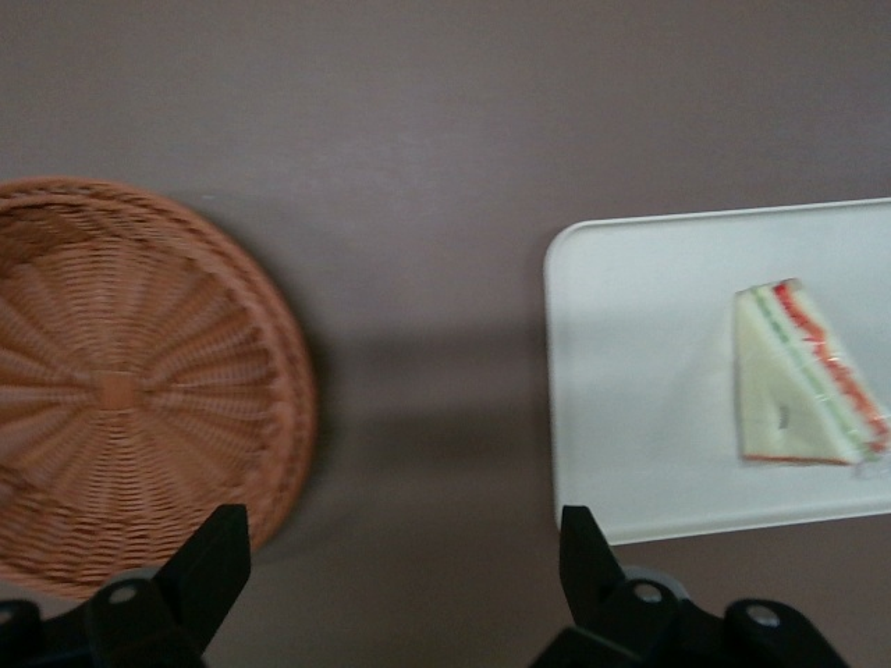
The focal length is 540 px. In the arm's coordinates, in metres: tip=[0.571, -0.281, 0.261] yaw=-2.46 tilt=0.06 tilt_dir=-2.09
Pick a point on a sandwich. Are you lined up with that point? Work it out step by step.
Sandwich: at (809, 377)
Spot straight below the gripper: (413, 360)
Offset right in the picture: about 0.279 m
Offset up in the picture: about -0.009 m
Picture right, in the arm's axes = (cos(yaw), sin(yaw)) = (cos(-2.46), sin(-2.46)) = (-0.777, -0.630)
Picture up, in the arm's axes = (-sin(yaw), cos(yaw)) = (0.630, -0.777)
Move = offset right * picture right + offset up * picture up = 0.279 * (-0.777, -0.630) + (-0.009) * (0.630, -0.777) = (-0.222, -0.169) m
New position = tip + move = (0.571, -0.281) + (-0.222, -0.169) = (0.349, -0.450) m
Distance to move = sqrt((-0.222)^2 + (-0.169)^2) = 0.279 m
Lined up (within 0.02 m)? 0.279 >= 0.02, so no
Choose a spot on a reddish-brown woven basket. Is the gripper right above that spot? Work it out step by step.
Reddish-brown woven basket: at (125, 388)
Spot straight below the gripper: (413, 360)
Offset right in the picture: about -0.211 m
Offset up in the picture: about -0.013 m
Picture right, in the arm's axes = (cos(yaw), sin(yaw)) = (cos(-2.46), sin(-2.46)) = (-0.777, -0.630)
Picture up, in the arm's axes = (-sin(yaw), cos(yaw)) = (0.630, -0.777)
Move = offset right * picture right + offset up * picture up = -0.211 * (-0.777, -0.630) + (-0.013) * (0.630, -0.777) = (0.156, 0.143) m
New position = tip + move = (0.571, -0.281) + (0.156, 0.143) = (0.727, -0.138) m
Distance to move = sqrt(0.156^2 + 0.143^2) = 0.212 m
Lined up (within 0.02 m)? 0.212 >= 0.02, so no
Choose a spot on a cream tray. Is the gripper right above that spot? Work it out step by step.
Cream tray: at (627, 419)
Spot straight below the gripper: (413, 360)
Offset right in the picture: about 0.171 m
Offset up in the picture: about -0.053 m
Picture right, in the arm's axes = (cos(yaw), sin(yaw)) = (cos(-2.46), sin(-2.46)) = (-0.777, -0.630)
Picture up, in the arm's axes = (-sin(yaw), cos(yaw)) = (0.630, -0.777)
Move = offset right * picture right + offset up * picture up = 0.171 * (-0.777, -0.630) + (-0.053) * (0.630, -0.777) = (-0.166, -0.067) m
New position = tip + move = (0.571, -0.281) + (-0.166, -0.067) = (0.405, -0.348) m
Distance to move = sqrt((-0.166)^2 + (-0.067)^2) = 0.179 m
Lined up (within 0.02 m)? 0.179 >= 0.02, so no
